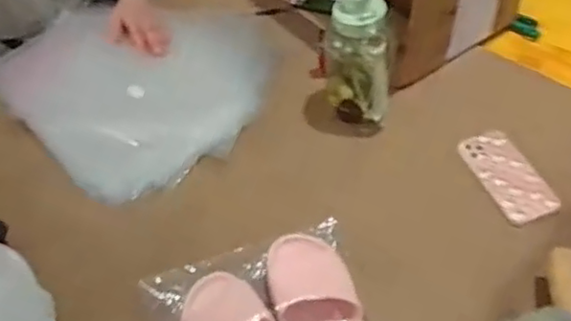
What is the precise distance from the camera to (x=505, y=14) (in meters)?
1.078

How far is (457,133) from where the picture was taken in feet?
3.639

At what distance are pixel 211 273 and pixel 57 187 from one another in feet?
0.965

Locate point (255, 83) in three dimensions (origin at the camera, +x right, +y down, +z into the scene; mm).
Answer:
(-50, -126, 1039)

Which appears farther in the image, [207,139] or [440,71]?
[440,71]

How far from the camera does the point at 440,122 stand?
1106 millimetres

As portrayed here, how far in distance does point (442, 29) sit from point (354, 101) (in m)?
0.177

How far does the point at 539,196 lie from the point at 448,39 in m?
0.304

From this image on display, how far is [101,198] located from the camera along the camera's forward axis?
94.4 cm

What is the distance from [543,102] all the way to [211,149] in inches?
22.02

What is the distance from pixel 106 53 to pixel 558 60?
29.96 inches

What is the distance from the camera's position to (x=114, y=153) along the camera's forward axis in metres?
0.973

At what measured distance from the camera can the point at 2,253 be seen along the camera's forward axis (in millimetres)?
737

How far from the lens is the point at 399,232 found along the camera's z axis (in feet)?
3.630

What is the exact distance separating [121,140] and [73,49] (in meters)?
0.223

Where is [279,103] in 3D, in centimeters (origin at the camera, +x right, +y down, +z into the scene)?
(-1.0, -9.1, 101.6)

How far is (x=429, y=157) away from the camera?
1105mm

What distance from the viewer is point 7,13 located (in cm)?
118.7

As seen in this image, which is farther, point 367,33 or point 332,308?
point 367,33

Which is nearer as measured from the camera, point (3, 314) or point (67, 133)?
point (3, 314)

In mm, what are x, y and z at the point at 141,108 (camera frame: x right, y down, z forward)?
(-234, -84, 1023)

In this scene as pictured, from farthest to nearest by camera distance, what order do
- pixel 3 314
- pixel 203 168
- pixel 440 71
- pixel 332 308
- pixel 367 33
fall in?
pixel 440 71 > pixel 203 168 > pixel 367 33 > pixel 332 308 > pixel 3 314

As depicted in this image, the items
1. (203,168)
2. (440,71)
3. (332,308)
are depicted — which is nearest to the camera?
(332,308)
